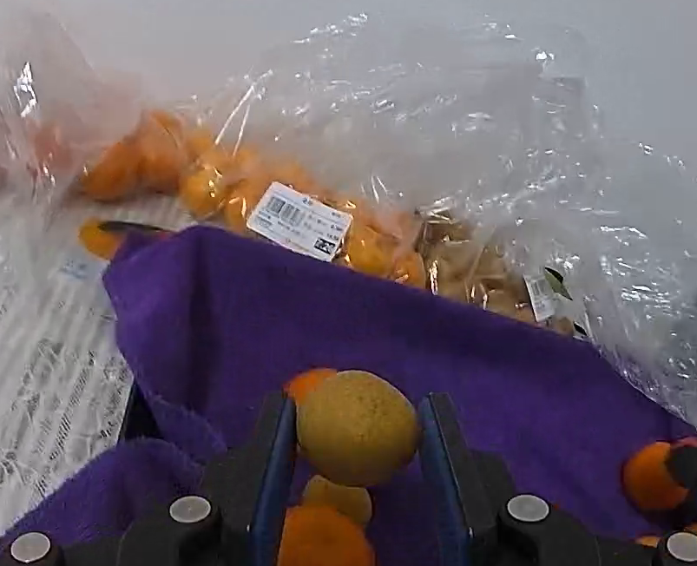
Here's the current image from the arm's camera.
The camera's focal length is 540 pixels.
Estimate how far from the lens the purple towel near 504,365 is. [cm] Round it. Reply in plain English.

The distance between the lens and the purple towel near 504,365 is 31cm.

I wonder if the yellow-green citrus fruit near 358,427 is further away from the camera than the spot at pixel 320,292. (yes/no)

No

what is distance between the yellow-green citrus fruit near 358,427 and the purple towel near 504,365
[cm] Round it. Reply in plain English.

The distance of the yellow-green citrus fruit near 358,427 from the purple towel near 504,365 is about 22cm.

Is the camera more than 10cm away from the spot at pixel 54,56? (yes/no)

Yes

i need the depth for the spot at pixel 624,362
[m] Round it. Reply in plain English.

The spot at pixel 624,362 appears at a camera distance of 0.32m.

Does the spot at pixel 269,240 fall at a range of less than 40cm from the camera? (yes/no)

Yes

